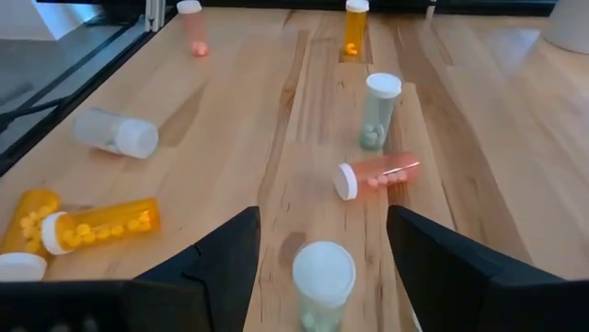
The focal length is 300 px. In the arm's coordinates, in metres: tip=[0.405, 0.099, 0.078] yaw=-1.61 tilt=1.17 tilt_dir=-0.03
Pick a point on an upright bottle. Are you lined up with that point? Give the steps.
Upright bottle: at (322, 283)
Going straight down, the gripper lands at: (326, 254)
Offset right in the picture ≈ -0.003 m
Offset up in the picture ≈ -0.012 m
Picture right, in the arm's axes = (cos(yaw), sin(yaw)) = (cos(-1.61), sin(-1.61)) = (-0.039, -0.999)
Picture up, in the arm's axes = (-sin(yaw), cos(yaw)) = (0.999, -0.039)
Move = offset right * picture right + offset up * picture up = -0.003 * (-0.039, -0.999) + (-0.012) * (0.999, -0.039) = (-0.012, 0.003) m
New position = tip + move = (0.405, 0.099) + (-0.012, 0.003) = (0.393, 0.102) m
Distance to move = sqrt((-0.012)^2 + 0.003^2) = 0.012 m
Lined up (within 0.02 m)? 0.012 < 0.02, so yes
